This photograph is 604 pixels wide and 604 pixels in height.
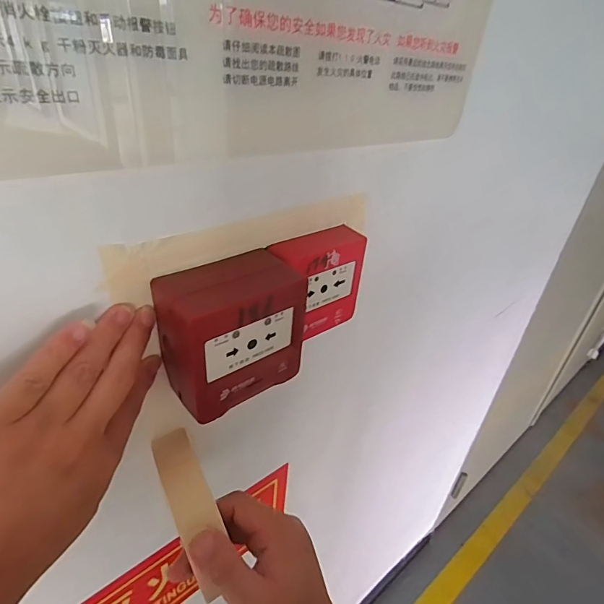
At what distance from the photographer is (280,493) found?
1.676 ft

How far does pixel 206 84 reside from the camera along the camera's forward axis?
0.221 m

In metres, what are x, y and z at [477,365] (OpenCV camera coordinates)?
(0.520, 0.189, 1.192)

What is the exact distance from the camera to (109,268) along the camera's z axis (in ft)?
0.769

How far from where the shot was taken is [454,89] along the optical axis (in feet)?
1.208

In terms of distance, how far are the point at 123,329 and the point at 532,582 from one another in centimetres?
195.8

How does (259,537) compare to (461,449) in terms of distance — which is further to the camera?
(461,449)

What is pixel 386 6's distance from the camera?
27.6 centimetres

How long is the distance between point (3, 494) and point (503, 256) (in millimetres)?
1070

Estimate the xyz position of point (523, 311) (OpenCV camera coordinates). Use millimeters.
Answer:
(568, 23, 1035)

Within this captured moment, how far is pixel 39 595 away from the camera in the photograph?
0.353 metres

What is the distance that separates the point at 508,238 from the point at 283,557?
0.953 meters

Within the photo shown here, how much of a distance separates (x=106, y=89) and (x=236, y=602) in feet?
0.913

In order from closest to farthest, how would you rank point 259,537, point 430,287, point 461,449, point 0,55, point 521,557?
point 0,55 → point 259,537 → point 430,287 → point 461,449 → point 521,557

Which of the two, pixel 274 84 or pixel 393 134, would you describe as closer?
pixel 274 84

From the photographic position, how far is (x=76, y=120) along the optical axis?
0.189m

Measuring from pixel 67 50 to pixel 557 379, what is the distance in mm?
2666

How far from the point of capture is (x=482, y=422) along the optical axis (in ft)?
4.153

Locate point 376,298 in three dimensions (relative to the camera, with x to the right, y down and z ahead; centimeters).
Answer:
(23.0, -1.0, 125.2)

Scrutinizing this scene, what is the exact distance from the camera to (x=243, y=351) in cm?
26.8

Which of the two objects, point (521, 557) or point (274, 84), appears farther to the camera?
point (521, 557)

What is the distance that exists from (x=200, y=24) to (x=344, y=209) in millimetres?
181

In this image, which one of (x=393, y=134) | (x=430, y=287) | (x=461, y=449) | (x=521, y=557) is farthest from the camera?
(x=521, y=557)
